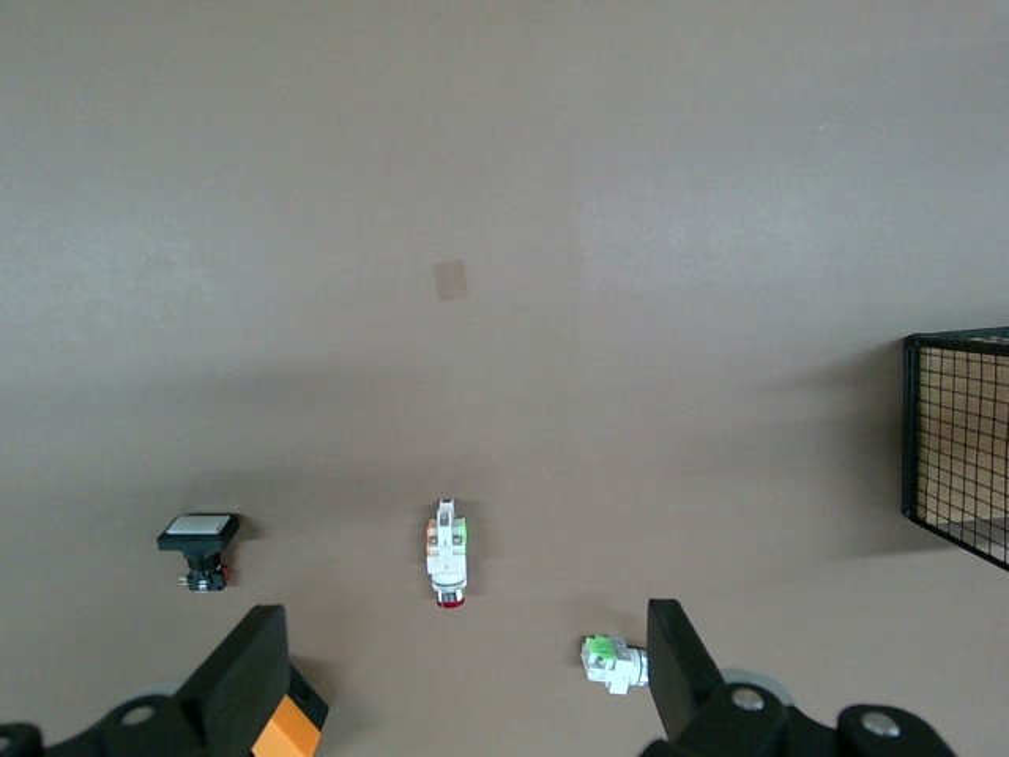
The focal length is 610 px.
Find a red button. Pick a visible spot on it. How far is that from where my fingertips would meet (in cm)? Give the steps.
Where the fingertips would meet: pixel (471, 616), depth ≈ 16.4 cm
Red button: pixel (450, 555), depth ≈ 47.3 cm
Ahead = object depth - fingertip depth = 47.3 - 16.4 = 30.9 cm
Right of the fingertips ≈ -3.6 cm
Down from the fingertips ≈ 7.0 cm
Distance = sqrt(ahead^2 + right^2 + down^2) = sqrt(30.9^2 + (-3.6)^2 + 7.0^2) = 31.9 cm
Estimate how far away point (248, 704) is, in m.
0.13
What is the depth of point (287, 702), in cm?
48.2
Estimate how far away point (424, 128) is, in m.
0.46
